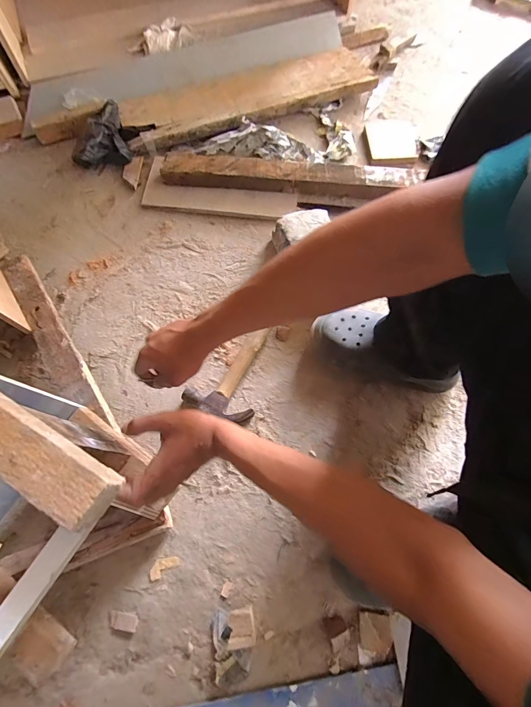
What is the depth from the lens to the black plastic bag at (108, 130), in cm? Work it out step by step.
Edges: (116, 102), (79, 166)
Physical span parallel to the image plane ≈ 17.9 cm
Apparent span = √((116 − 79)² + (166 − 102)²) = 74 px
Focal length ≈ 330 px
Depth = focal length × physical span ÷ apparent span = 330 × 17.9 ÷ 74 = 79.8 cm
